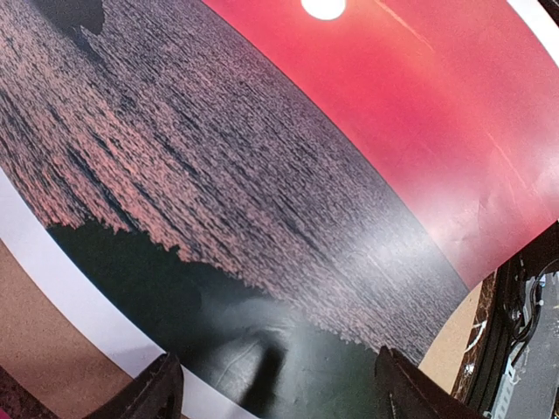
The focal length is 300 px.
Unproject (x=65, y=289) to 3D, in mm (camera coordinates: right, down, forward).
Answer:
(-76, 29, 90)

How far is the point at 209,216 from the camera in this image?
12.3 cm

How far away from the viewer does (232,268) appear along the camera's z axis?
0.122 meters

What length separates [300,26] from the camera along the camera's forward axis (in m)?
0.149

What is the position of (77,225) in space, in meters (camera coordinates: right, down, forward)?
(-0.073, 0.006, 0.097)

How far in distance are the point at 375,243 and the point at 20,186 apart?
0.176m

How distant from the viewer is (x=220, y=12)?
156 mm

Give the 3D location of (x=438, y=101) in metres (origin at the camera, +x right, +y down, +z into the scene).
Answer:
(0.093, -0.061, 0.142)

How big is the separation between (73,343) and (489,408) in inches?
13.61

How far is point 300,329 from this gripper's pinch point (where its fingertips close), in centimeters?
3.7

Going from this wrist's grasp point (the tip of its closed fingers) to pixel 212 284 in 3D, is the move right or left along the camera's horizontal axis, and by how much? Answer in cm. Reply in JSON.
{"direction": "left", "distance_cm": 2.6}

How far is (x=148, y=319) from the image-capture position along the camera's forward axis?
101 mm

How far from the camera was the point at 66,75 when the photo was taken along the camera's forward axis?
0.105 m

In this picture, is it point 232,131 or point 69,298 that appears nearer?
point 69,298

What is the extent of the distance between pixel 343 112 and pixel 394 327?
0.427 feet

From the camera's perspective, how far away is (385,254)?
0.165m

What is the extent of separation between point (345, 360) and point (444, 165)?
12.6 cm

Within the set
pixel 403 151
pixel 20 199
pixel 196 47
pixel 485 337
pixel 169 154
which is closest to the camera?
pixel 20 199

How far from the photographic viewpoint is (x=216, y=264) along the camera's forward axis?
119mm

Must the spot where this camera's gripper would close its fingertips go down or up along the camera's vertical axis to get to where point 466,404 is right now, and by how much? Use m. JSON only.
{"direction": "down", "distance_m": 0.112}

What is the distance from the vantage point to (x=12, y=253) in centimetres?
8.2

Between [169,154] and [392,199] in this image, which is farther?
[392,199]

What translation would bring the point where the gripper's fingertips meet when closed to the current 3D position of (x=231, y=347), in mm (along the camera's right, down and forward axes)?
(-19, 2, 20)

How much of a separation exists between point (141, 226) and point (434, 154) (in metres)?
0.162

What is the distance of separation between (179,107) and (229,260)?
0.073 m

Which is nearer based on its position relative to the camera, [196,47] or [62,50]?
[62,50]

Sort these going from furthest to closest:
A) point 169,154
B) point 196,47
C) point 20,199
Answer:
point 196,47 > point 169,154 > point 20,199
